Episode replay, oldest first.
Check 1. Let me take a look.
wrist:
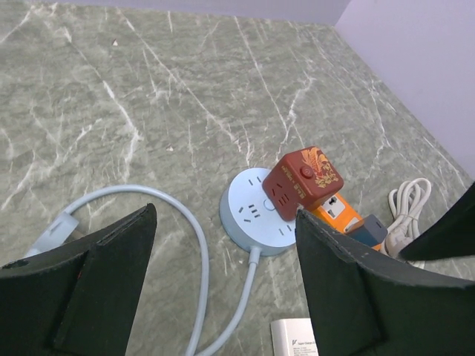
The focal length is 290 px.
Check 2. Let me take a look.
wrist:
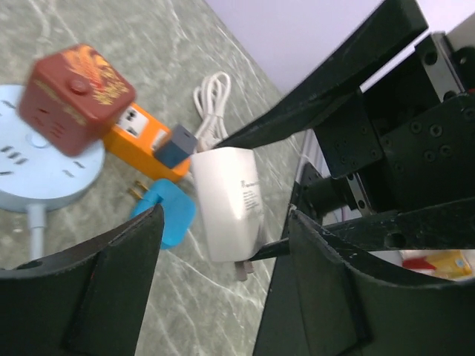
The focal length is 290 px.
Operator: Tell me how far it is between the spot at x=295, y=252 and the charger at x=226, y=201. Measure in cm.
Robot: 4
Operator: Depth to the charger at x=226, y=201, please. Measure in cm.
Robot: 15
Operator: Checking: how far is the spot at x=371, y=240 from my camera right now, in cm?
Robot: 14
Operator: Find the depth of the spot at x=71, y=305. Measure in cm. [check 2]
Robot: 7
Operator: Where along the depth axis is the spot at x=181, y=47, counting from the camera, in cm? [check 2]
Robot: 48
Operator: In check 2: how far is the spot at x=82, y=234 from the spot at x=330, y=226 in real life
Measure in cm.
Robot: 20
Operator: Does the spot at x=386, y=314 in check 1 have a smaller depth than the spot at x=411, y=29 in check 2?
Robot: Yes
